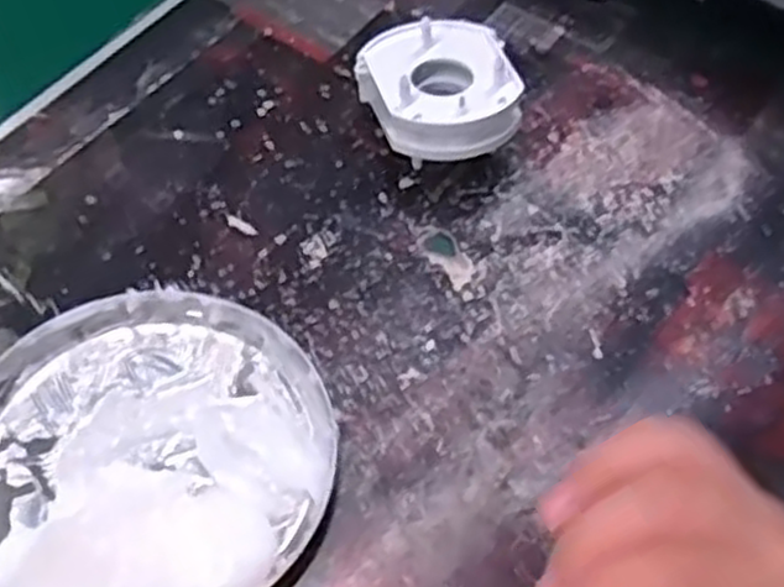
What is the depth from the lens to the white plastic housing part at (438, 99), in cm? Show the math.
Edges: (357, 91), (525, 91)
Real size across the view ≈ 7.2 cm
Size in pixels = 525 - 357 = 168 px
Focal length ≈ 910 px
Depth = focal length × real size / size in pixels = 910 × 7.2 / 168 = 39.0 cm
